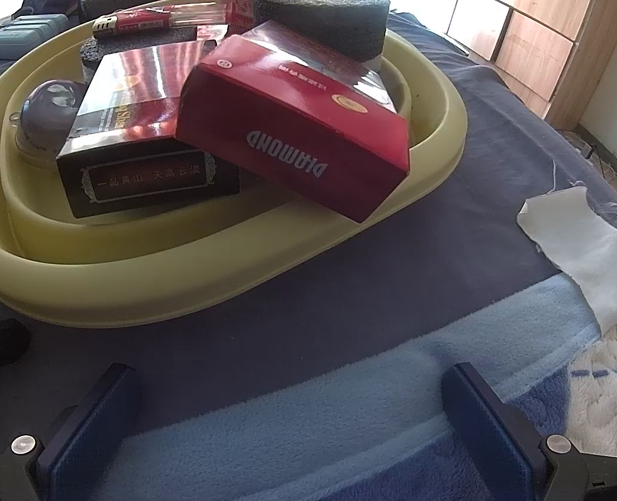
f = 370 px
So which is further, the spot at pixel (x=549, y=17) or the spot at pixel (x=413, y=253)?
The spot at pixel (x=549, y=17).
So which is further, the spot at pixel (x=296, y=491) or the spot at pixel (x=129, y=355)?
The spot at pixel (x=129, y=355).
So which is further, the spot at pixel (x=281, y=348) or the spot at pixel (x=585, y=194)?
The spot at pixel (x=585, y=194).
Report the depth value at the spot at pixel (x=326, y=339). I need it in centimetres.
14 cm.
